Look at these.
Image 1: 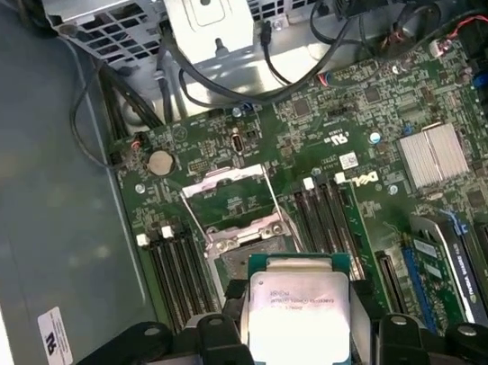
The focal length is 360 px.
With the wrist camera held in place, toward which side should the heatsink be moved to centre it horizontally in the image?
left

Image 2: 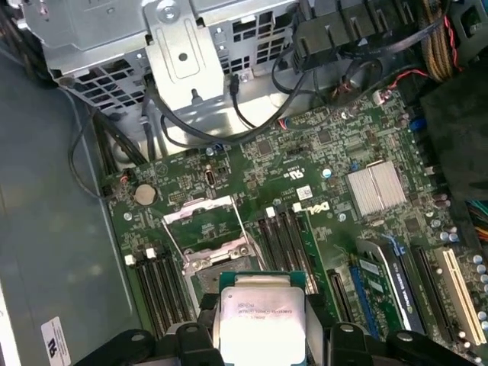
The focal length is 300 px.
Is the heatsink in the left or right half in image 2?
right

